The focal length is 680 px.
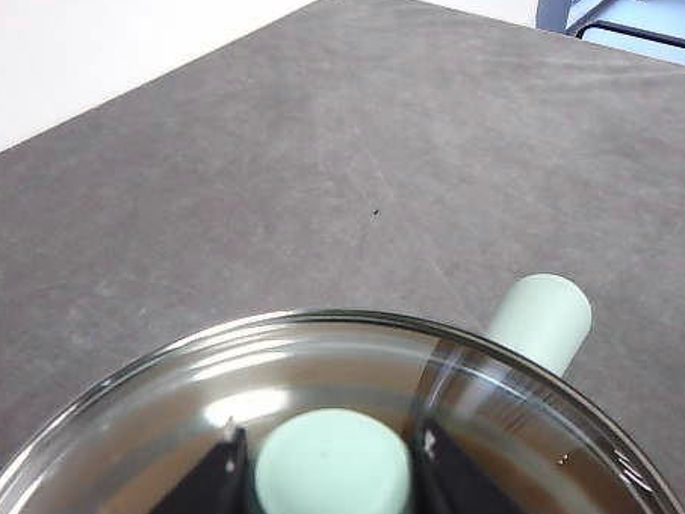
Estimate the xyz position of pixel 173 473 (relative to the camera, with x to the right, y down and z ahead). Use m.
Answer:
(-0.043, 0.055, 0.171)

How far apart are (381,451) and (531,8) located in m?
1.36

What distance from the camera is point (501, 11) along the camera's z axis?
122.4cm

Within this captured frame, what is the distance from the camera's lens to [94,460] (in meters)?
0.17

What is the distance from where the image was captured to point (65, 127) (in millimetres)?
586

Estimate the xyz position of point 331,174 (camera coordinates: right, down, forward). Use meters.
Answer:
(-0.008, -0.063, 0.528)

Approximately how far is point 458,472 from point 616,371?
313 mm

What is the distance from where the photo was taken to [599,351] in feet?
1.28

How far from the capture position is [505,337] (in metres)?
0.24

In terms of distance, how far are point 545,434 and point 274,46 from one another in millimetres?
611

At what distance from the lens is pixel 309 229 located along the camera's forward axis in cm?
47.6

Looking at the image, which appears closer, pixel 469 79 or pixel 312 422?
pixel 312 422

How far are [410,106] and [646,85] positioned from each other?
216 millimetres

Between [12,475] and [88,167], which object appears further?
[88,167]

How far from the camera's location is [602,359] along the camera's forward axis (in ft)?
1.27

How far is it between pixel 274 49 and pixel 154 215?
0.944 ft

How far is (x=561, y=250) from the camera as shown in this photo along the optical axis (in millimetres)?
457

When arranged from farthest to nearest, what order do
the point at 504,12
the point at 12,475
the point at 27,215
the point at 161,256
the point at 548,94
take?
the point at 504,12 → the point at 548,94 → the point at 27,215 → the point at 161,256 → the point at 12,475

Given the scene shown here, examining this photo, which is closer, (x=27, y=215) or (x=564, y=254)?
(x=564, y=254)

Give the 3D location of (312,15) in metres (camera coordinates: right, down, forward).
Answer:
(-0.034, -0.266, 0.771)

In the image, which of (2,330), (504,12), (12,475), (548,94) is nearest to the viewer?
(12,475)

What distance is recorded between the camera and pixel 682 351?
1.278 feet

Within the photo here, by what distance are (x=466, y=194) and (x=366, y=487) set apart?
416 millimetres
